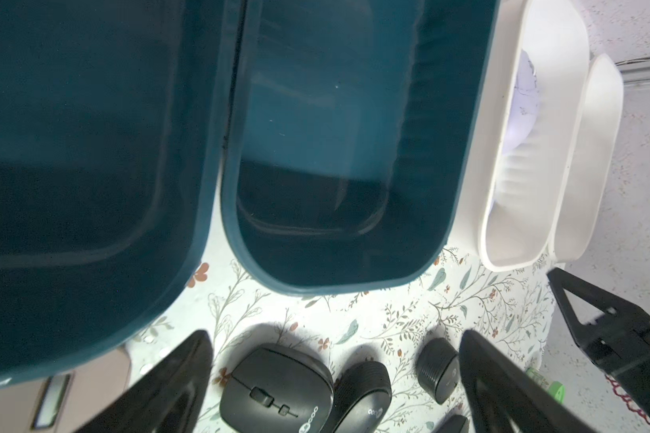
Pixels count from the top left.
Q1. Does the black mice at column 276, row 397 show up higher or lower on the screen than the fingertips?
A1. The black mice at column 276, row 397 is lower in the image.

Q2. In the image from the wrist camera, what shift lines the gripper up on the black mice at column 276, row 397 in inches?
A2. 1.7 in to the left and 4.5 in down, then it's aligned.

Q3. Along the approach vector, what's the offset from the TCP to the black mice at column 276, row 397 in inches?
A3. About 1.7 in, forward only.

